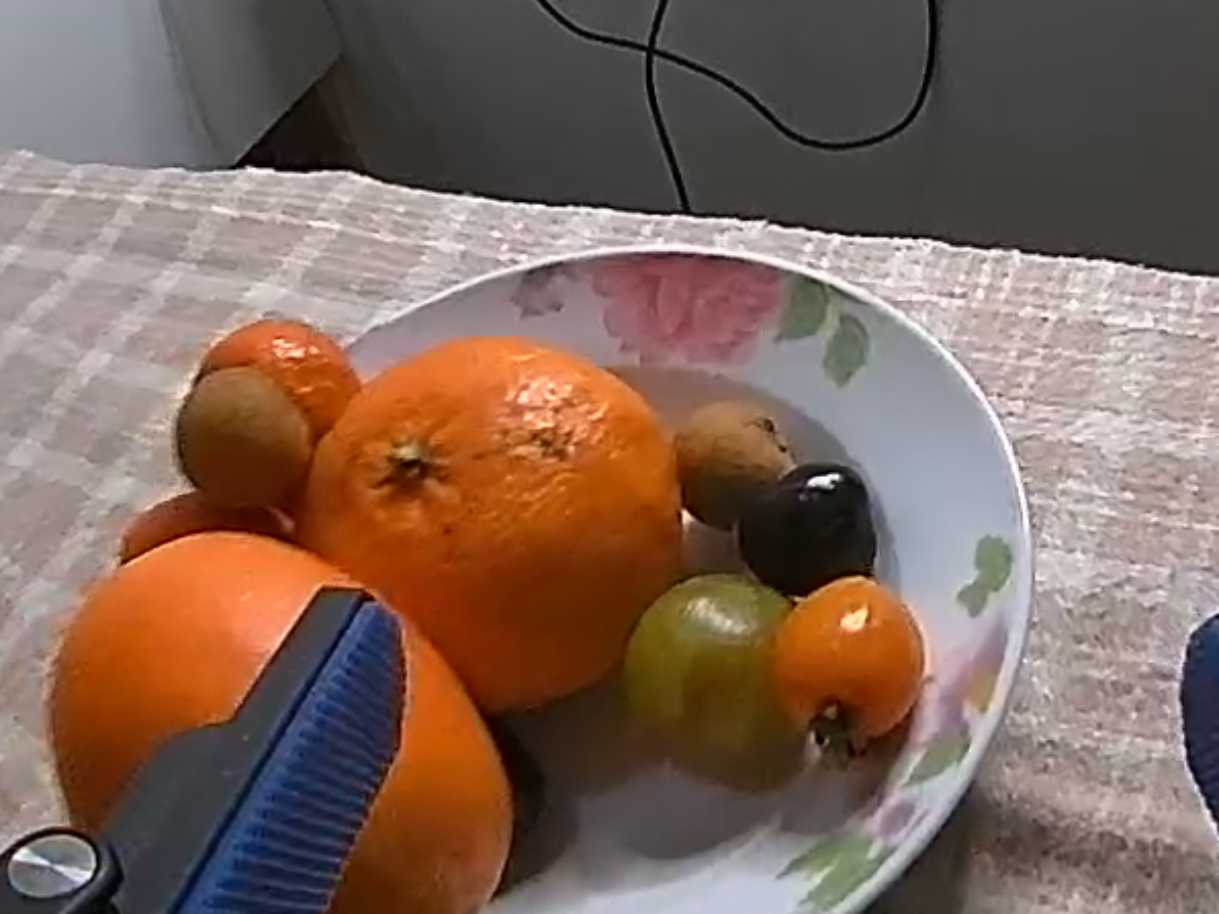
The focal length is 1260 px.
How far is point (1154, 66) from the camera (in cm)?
57.1
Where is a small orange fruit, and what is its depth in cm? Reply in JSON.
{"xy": [315, 346], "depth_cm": 24.7}
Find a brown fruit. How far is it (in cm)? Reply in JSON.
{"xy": [236, 428], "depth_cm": 20.8}
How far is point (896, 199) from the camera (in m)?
0.674
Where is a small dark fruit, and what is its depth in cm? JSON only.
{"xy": [815, 530], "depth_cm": 22.5}
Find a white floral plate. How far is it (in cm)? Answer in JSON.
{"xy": [678, 890], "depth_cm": 19.1}
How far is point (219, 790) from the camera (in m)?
0.083
